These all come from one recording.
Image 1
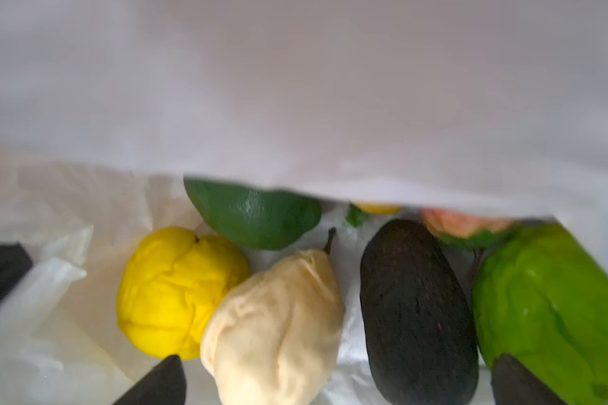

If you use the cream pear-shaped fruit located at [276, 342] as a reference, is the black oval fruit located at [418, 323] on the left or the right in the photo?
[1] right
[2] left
1
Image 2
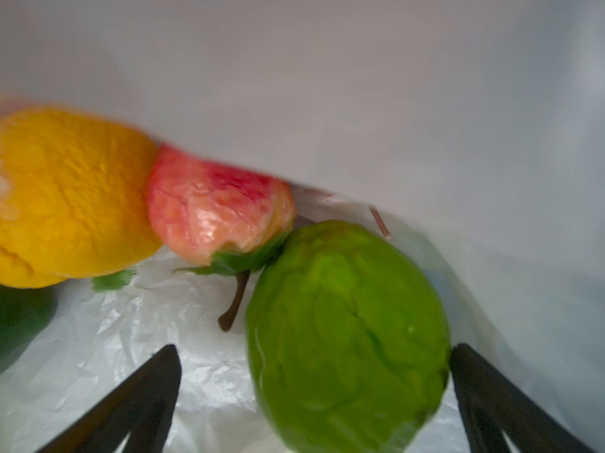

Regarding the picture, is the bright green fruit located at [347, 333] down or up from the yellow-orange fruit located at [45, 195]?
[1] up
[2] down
2
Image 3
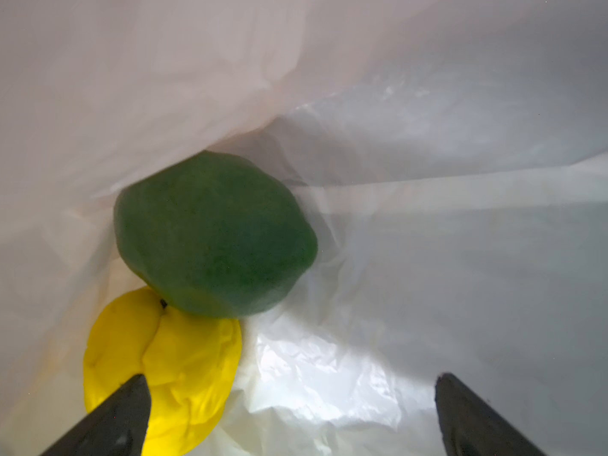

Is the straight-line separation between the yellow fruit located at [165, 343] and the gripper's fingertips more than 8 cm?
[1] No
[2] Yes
1
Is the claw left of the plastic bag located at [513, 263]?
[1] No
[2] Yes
2
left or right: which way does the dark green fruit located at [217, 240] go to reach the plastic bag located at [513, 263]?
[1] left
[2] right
2
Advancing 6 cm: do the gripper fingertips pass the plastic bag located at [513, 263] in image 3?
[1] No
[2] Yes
2
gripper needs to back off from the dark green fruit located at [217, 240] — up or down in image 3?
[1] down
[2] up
1
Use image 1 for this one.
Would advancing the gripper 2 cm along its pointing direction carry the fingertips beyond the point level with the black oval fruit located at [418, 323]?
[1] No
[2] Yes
1
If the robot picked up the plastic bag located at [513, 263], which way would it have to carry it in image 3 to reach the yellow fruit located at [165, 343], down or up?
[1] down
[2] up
1
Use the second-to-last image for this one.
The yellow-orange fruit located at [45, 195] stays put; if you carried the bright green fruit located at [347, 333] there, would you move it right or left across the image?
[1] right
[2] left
2
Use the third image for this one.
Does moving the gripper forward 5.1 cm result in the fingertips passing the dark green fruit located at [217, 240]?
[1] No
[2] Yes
2
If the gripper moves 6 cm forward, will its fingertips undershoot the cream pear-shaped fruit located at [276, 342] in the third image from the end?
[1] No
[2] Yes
1
